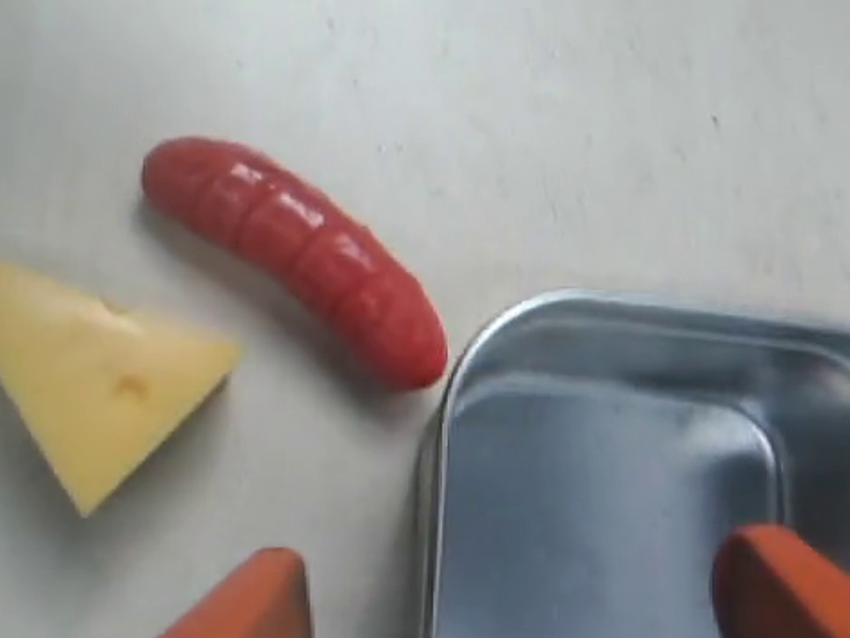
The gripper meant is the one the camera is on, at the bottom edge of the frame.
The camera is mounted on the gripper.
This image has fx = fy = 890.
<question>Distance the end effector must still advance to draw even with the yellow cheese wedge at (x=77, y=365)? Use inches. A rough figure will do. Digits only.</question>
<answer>4</answer>
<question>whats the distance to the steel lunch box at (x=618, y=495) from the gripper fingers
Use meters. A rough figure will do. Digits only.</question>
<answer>0.16</answer>
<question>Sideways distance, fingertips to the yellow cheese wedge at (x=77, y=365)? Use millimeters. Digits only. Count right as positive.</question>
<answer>-100</answer>
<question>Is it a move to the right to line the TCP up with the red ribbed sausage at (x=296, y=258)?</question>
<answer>no</answer>
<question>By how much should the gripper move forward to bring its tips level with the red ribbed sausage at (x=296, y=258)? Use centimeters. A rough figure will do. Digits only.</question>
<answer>13</answer>
